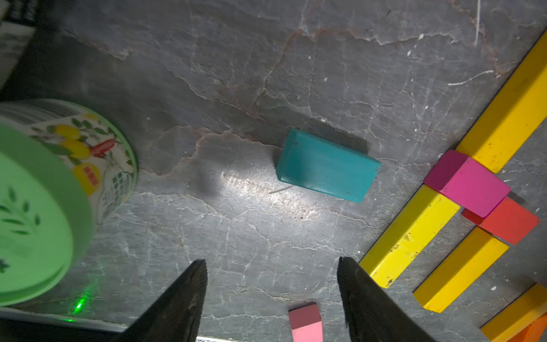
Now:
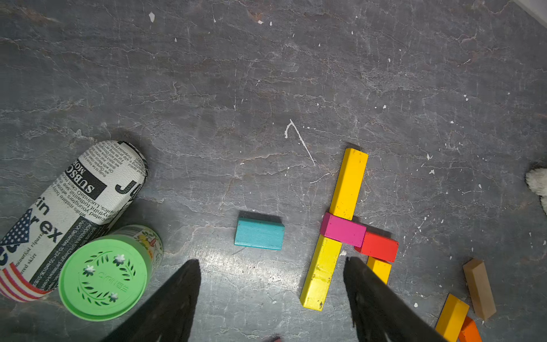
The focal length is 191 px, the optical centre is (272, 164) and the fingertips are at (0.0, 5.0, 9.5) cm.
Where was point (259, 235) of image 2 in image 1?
[331, 172]
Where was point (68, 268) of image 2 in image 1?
out of view
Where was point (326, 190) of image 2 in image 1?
[470, 108]
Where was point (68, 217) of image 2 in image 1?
out of view
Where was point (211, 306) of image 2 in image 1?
[226, 260]
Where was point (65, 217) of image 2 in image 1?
out of view
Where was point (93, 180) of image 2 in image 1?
out of view
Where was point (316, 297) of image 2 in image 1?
[387, 273]
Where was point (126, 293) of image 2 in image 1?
[29, 260]
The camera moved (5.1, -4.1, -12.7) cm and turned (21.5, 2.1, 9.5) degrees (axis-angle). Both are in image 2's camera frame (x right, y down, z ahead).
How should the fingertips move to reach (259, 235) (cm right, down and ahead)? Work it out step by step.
Same point in image 1: (331, 172)
Lens distortion: small
With the camera's turn undone = (331, 172) rotated by (-21.5, -2.1, -9.5) degrees = (335, 237)
Parallax in x = 335 − 259 = 76 px
Pixels from centre = 335 − 272 = 63 px
Depth = (focal length × move right − pixels from centre × move ahead) / parallax = (191 × 5.1 − 63 × (-12.7)) / 76 = (974.1 − (-800.1)) / 76 = 1774.2 / 76 = 23.3 cm
Right of the camera ≈ -1.6 cm
Down from the camera ≈ 8.2 cm
Offset = (right, down, depth) − fingertips = (-1.6, 8.2, 23.3) − (0.0, 5.0, 9.5) = (-1.6, 3.2, 13.8) cm
Between the fingers? no
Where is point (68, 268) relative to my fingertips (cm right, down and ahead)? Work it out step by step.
Same point in image 1: out of view, so can't triangulate
Depth ≈ 16.4 cm
Right of the camera ≈ -17.5 cm
Down from the camera ≈ 8.5 cm
Offset = (right, down, depth) − fingertips = (-17.5, 8.5, 16.4) − (0.0, 5.0, 9.5) = (-17.5, 3.5, 6.9) cm
Between the fingers? no
